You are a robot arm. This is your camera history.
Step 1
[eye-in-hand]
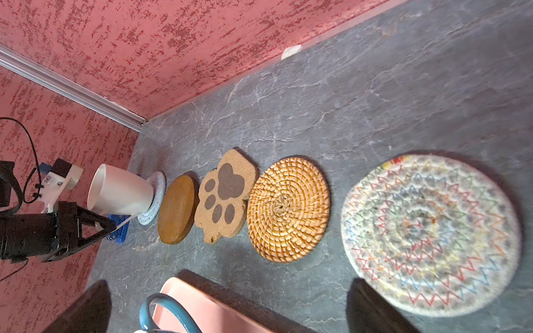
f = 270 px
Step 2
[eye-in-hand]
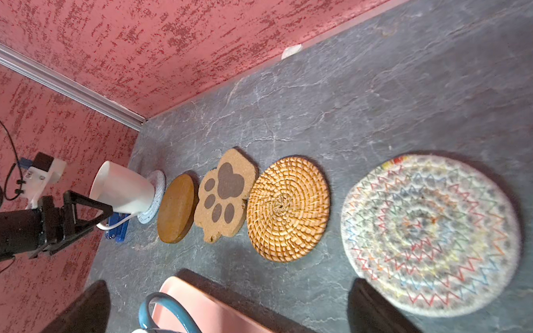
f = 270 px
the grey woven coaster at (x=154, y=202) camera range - 50.2 centimetres.
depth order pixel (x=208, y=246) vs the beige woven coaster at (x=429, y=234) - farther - Pixel (x=208, y=246).
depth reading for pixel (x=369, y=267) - 22.4 centimetres.
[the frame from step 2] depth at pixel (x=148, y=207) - 50.8 centimetres.
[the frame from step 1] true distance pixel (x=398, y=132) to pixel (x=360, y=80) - 7.2 centimetres.
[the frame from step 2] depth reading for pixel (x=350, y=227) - 24.4 centimetres.
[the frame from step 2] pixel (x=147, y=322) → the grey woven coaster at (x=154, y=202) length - 28.6 centimetres.
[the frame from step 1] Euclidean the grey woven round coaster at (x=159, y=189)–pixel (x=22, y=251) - 22.7 centimetres.
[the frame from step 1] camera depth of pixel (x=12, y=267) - 55.6 centimetres.
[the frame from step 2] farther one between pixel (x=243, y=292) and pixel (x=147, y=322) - Pixel (x=243, y=292).
